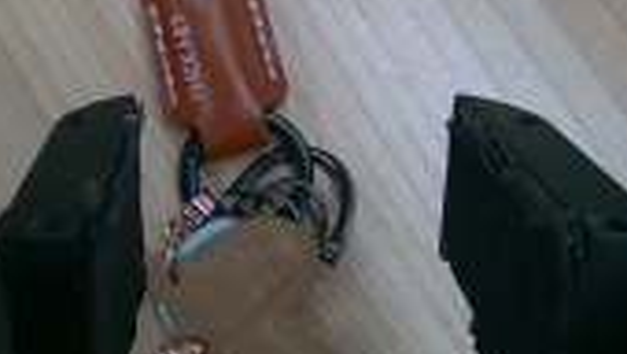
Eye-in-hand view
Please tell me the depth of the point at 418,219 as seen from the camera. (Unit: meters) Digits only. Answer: 0.167
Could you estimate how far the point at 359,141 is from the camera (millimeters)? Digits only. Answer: 168
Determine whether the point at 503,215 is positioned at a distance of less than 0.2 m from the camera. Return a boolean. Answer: True
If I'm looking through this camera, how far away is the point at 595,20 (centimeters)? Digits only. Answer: 17.1
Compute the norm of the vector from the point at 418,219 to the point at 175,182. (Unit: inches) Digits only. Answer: 2.0
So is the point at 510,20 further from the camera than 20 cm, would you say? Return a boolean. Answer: False
